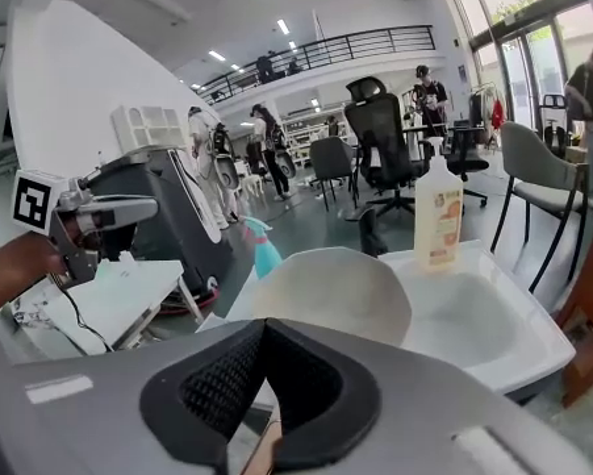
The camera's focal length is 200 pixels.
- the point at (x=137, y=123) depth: 171.3 cm
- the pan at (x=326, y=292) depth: 50.1 cm
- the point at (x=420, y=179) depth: 42.6 cm
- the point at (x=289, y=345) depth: 8.8 cm
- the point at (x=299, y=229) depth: 215.4 cm
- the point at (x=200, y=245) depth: 128.1 cm
